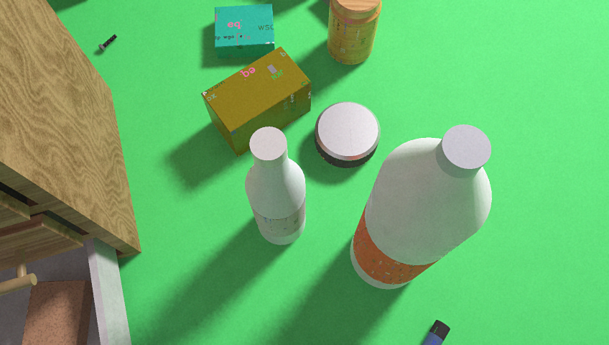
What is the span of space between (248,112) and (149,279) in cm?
23.4

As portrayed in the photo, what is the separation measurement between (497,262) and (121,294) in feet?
1.469

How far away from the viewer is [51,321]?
505 millimetres

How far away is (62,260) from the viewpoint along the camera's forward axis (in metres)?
0.555

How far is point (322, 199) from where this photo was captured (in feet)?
1.976

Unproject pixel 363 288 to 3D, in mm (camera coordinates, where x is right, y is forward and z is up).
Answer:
(71, 561, -139)

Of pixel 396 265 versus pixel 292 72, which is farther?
pixel 292 72

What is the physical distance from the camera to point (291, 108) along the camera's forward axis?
0.607 metres

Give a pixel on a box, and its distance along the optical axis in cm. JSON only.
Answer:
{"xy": [258, 98], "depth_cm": 57.2}

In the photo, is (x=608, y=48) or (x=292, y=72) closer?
(x=292, y=72)

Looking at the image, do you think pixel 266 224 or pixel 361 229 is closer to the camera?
pixel 361 229

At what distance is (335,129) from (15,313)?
43.2 centimetres

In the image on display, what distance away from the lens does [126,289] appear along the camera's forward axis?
0.561m

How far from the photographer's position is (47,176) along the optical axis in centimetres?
37.4

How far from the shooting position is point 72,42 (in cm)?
54.6

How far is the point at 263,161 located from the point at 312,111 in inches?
11.39

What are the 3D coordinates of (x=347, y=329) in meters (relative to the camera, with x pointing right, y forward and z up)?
(0.050, 0.544, -0.182)

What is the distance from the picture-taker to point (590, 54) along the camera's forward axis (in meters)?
0.684

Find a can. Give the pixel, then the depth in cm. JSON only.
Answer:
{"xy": [347, 134], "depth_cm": 59.7}
